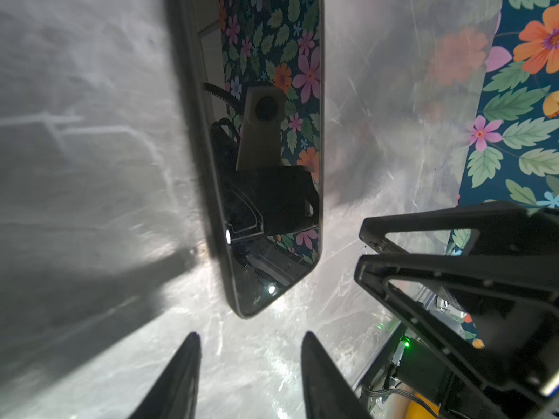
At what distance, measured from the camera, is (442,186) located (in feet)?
1.347

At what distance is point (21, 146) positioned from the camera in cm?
5.8

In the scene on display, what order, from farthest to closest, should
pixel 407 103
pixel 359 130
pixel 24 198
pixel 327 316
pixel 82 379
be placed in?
pixel 407 103 → pixel 327 316 → pixel 359 130 → pixel 82 379 → pixel 24 198

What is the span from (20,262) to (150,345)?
0.060 m

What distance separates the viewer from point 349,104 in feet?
0.557

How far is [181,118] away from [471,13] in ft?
1.290

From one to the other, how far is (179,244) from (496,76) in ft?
2.020

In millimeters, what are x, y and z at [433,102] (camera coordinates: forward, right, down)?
(288, 171, -113)

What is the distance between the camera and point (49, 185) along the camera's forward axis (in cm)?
6.4

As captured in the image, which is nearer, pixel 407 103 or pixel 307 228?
pixel 307 228

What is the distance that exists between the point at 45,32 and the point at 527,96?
0.642 metres

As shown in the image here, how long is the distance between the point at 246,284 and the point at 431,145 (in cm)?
30.6

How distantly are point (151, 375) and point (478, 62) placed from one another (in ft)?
1.740

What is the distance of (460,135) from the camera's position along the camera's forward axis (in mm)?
412

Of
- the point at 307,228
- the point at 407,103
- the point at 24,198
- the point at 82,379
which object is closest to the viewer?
the point at 24,198

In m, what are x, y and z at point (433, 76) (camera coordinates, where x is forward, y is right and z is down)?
(0.270, 0.160, -0.132)

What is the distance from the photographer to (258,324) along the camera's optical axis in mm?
150

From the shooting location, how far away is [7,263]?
6.0 centimetres

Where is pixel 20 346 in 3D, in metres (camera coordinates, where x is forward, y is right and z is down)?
(0.066, -0.084, 0.042)

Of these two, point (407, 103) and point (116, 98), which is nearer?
point (116, 98)

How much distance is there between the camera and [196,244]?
4.14 inches

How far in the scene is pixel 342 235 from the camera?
0.673 ft

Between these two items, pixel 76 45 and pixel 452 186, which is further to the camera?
pixel 452 186
